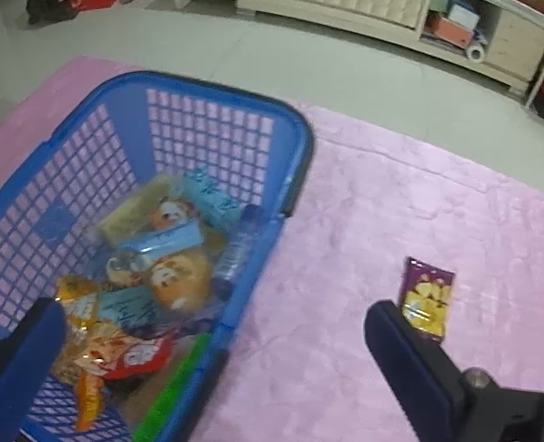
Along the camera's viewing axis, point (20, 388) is 6.7 cm out.
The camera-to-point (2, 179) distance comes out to 32.2 cm.
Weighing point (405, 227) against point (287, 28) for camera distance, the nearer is point (405, 227).
